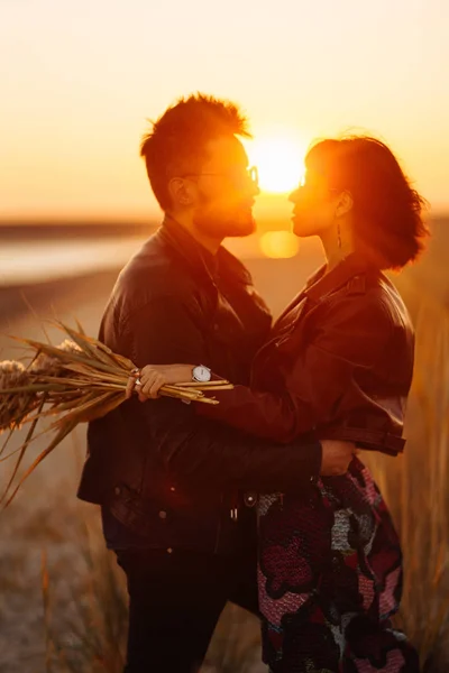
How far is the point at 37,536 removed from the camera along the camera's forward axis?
16.2 feet

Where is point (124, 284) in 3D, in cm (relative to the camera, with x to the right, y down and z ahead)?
(-26, -14, 260)

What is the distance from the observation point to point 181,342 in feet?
8.26

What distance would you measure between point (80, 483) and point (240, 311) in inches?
26.6

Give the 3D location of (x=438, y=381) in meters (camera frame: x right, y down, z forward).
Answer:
(0.81, 0.17, 3.75)

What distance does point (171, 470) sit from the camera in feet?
8.29

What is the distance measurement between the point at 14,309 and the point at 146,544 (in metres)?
10.7

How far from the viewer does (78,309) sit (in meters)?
14.4

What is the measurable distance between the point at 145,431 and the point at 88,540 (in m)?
0.85

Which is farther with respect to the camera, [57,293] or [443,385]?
[57,293]

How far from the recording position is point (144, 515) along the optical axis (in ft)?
8.55

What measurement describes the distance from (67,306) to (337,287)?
1224 centimetres

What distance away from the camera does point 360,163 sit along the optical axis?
2766 millimetres

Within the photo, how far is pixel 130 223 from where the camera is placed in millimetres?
76312

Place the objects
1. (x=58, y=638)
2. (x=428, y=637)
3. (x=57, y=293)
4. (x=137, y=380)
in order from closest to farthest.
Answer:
(x=137, y=380)
(x=428, y=637)
(x=58, y=638)
(x=57, y=293)

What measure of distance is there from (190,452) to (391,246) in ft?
2.73

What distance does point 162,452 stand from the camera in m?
2.50

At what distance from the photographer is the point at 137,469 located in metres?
2.62

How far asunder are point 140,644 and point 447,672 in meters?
1.23

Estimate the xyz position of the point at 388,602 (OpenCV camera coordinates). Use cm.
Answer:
(45, 74, 273)

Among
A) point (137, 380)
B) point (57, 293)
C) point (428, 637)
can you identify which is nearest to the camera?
point (137, 380)

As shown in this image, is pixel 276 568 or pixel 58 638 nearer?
pixel 276 568
